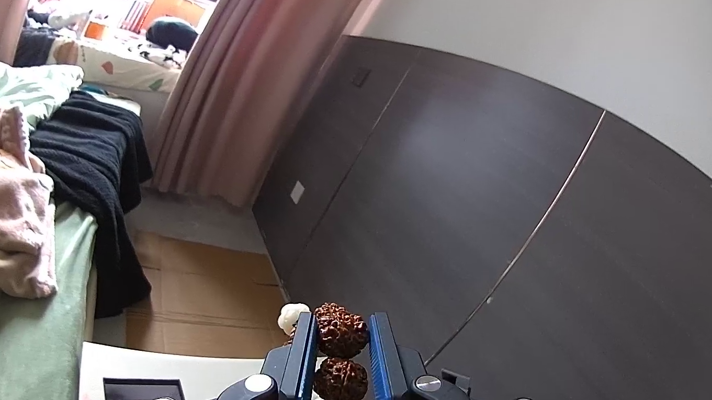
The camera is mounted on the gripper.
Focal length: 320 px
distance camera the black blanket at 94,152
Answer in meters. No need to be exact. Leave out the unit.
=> 0.68
